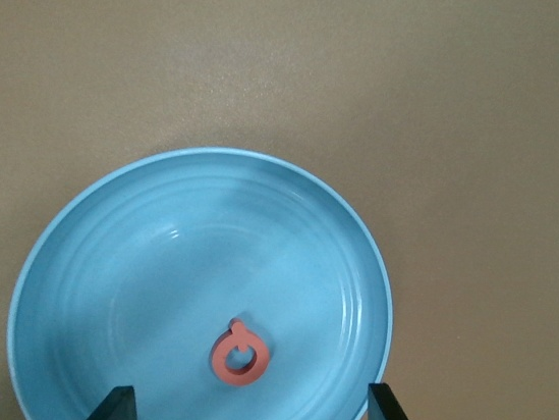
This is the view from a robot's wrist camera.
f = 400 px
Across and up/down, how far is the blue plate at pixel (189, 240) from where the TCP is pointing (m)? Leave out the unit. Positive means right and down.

-0.037, -0.057

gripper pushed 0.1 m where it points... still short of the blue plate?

No.

